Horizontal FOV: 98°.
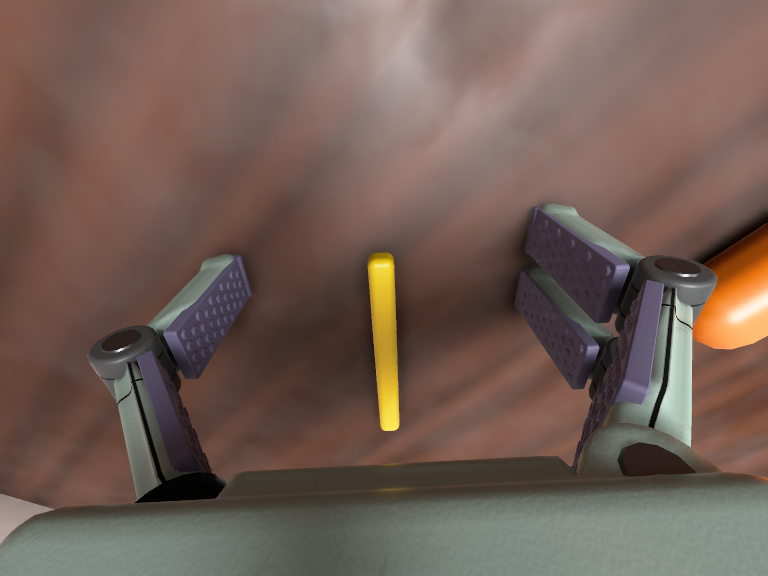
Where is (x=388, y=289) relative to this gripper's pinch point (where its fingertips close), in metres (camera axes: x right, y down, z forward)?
(0.001, 0.007, -0.002)

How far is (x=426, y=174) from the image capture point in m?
0.116

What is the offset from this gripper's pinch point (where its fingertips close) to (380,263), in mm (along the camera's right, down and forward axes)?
(-2, -3, -7)

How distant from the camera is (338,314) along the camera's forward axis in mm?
146

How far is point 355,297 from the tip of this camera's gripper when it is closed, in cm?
2.0

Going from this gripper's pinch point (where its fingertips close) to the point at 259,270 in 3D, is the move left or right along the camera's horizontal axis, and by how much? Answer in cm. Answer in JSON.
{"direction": "left", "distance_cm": 5.0}

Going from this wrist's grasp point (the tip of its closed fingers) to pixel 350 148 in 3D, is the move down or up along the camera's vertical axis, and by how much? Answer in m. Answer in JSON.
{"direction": "up", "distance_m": 0.040}

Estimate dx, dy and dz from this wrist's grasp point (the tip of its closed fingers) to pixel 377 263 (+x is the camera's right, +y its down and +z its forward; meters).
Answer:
(-0.003, -0.003, -0.007)

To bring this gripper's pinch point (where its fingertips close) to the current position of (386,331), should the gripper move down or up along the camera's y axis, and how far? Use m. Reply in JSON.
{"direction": "down", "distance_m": 0.024}

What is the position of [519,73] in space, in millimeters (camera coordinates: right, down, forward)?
(41, -65, 101)

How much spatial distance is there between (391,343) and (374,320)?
0.014 metres

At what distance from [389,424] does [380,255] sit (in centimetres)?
9.3

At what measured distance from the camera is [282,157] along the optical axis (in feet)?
0.368

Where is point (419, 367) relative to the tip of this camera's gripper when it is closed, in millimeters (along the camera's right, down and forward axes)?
(17, 45, 34)

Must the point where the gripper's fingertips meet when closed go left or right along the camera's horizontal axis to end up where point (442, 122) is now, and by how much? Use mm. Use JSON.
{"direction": "right", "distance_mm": 18}

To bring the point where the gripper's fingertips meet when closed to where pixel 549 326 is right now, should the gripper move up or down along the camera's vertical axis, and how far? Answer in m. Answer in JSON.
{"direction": "down", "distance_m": 0.019}

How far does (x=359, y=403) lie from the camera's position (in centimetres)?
17.7

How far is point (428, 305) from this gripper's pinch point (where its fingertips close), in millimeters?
27

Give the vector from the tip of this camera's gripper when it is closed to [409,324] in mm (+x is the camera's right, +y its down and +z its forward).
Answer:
(11, 22, 20)
